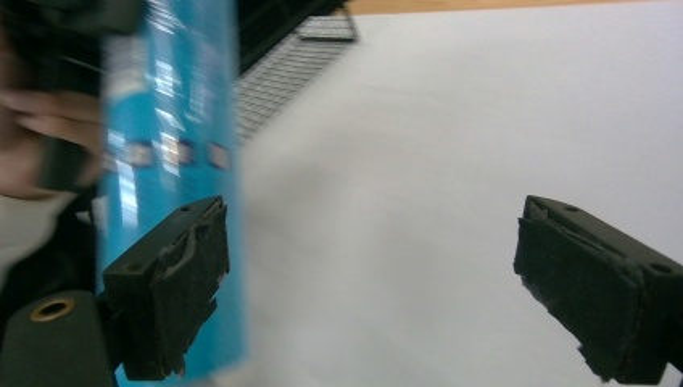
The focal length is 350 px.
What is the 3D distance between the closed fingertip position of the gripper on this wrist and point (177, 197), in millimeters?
82

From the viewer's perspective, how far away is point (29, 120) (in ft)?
0.668

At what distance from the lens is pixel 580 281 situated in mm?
72

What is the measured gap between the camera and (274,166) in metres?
0.381

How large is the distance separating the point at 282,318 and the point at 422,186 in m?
0.149

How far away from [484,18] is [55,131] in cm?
42.4

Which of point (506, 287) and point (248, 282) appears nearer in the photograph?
point (506, 287)

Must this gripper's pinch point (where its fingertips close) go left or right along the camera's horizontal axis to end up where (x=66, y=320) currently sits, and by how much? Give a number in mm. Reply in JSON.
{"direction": "left", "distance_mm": 54}

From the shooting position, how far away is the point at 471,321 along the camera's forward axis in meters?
0.205

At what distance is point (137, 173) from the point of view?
0.143m

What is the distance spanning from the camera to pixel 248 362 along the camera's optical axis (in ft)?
0.813

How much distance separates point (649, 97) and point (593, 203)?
108 mm

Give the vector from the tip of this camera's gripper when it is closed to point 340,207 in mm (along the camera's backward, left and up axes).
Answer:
(-194, 9, -6)

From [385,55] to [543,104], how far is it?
0.209 metres

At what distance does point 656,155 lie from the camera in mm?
225

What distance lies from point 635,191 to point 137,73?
281 mm

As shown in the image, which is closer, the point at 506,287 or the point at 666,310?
the point at 666,310

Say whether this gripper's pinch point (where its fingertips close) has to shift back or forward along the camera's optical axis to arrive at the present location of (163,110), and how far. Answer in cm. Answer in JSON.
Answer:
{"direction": "forward", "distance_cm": 3.3}

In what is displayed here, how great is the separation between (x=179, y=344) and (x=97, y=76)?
0.697 feet

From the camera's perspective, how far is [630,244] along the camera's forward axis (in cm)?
6.8

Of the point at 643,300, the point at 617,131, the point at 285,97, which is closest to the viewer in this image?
the point at 643,300

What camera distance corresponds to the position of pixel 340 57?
479 mm

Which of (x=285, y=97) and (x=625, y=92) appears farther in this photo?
(x=285, y=97)

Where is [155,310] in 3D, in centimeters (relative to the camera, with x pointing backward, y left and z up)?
(-6.3, 3.3, -2.1)

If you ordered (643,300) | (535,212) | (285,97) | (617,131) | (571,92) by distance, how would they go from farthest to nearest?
1. (285,97)
2. (571,92)
3. (617,131)
4. (535,212)
5. (643,300)

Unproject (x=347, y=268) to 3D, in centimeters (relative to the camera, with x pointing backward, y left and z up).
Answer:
(-26.4, -0.5, -5.7)

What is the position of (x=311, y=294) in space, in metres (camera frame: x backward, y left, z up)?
(-0.263, 0.022, -0.076)
